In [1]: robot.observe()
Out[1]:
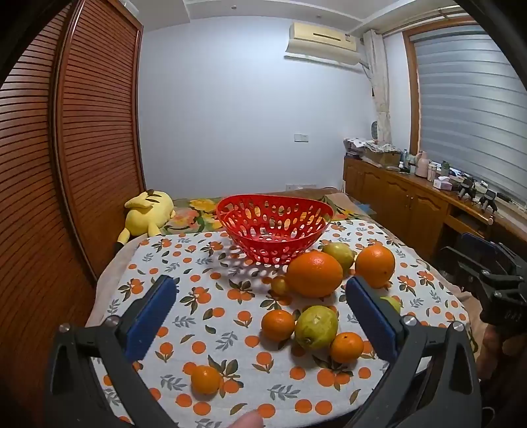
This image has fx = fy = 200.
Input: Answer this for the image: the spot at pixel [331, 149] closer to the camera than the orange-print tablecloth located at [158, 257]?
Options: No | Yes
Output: No
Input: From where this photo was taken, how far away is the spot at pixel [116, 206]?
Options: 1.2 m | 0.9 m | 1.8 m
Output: 0.9 m
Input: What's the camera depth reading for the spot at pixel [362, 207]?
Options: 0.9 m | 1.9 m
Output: 1.9 m
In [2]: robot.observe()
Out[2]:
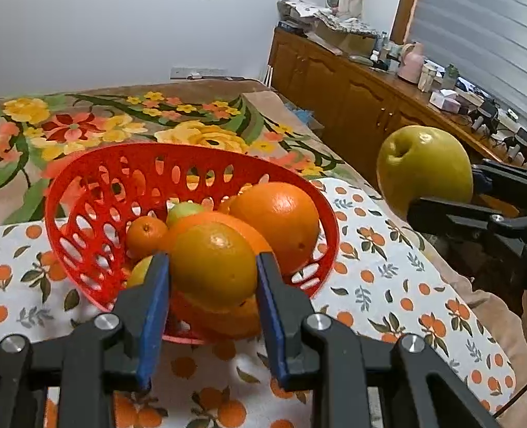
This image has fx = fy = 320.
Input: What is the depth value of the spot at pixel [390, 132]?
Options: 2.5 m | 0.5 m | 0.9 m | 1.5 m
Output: 1.5 m
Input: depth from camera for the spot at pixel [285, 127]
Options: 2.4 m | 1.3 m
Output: 1.3 m
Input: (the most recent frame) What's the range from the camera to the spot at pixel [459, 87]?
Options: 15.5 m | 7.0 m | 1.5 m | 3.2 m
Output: 1.5 m
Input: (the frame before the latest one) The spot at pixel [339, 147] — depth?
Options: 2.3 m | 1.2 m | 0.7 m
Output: 2.3 m
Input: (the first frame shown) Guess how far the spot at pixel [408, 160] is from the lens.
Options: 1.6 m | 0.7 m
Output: 1.6 m
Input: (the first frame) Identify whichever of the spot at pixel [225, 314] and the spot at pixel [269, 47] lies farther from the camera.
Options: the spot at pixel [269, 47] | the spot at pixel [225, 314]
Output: the spot at pixel [269, 47]
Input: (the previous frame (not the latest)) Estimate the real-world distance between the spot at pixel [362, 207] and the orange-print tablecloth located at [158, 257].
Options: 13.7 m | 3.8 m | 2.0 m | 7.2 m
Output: 2.0 m
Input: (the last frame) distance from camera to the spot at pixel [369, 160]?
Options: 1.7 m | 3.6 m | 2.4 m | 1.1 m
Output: 1.7 m
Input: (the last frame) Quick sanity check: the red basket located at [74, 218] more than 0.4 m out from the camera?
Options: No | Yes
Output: No
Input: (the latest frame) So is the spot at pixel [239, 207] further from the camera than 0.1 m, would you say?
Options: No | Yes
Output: Yes
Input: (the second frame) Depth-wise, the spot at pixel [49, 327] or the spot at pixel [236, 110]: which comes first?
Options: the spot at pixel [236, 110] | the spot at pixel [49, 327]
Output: the spot at pixel [49, 327]
